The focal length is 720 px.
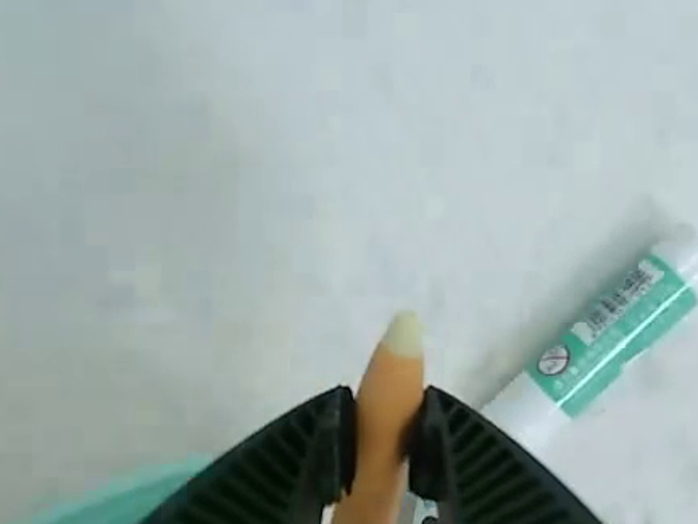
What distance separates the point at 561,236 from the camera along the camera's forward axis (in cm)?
22.3

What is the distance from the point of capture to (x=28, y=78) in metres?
0.25

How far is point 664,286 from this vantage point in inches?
8.09

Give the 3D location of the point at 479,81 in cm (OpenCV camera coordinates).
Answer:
(4.1, -5.6, 22.6)

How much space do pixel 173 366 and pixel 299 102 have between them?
96 mm

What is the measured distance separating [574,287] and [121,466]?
161mm

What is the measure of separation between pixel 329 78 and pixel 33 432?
155 millimetres

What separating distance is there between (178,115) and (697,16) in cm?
16.3

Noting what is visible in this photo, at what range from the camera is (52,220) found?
252mm

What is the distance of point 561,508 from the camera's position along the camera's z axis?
9.5 cm

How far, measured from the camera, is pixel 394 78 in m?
0.23

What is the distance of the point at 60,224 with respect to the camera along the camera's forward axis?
251 millimetres

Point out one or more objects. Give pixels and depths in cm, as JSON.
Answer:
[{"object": "orange pencil", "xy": [381, 394], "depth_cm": 12.7}, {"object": "green label", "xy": [611, 342], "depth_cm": 20.9}]

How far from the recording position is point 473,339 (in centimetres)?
22.8

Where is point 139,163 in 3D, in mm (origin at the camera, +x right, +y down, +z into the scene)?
(-68, -32, 246)
